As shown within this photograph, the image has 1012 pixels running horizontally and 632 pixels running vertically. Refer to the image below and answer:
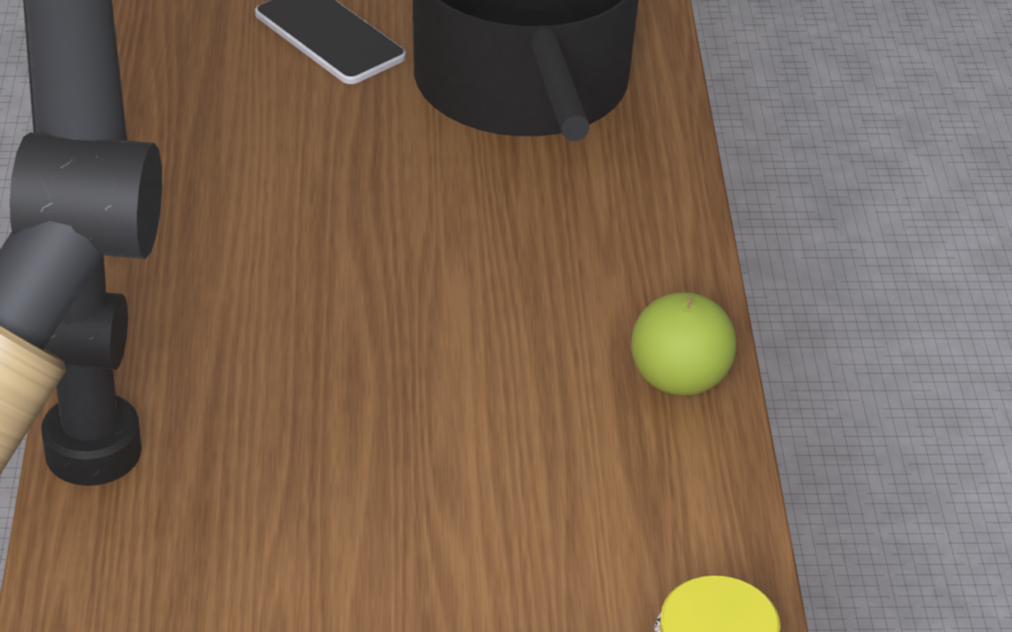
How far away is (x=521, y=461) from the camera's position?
162.5cm

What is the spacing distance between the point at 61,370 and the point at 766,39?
2340mm

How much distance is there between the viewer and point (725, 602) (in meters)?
1.397

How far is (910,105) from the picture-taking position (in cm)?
311.5

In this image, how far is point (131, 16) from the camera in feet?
6.662

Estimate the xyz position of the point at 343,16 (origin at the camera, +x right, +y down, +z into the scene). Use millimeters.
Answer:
(-149, -274, 2029)

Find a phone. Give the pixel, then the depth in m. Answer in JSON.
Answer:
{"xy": [332, 37], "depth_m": 2.004}

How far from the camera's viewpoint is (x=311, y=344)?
171.1cm

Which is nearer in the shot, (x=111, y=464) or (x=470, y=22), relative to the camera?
(x=111, y=464)

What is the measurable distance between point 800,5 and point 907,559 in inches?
43.28

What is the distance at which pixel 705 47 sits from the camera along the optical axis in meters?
3.202

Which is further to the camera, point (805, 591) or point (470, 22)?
point (805, 591)

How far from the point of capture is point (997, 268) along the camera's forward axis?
285.5cm

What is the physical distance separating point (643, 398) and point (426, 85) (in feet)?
1.349

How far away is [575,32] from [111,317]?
0.534 m

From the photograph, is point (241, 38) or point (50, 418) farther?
point (241, 38)

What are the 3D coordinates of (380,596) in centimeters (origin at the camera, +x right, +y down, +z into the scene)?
(-8.6, 19.3, 152.4)

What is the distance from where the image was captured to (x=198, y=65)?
1979 mm
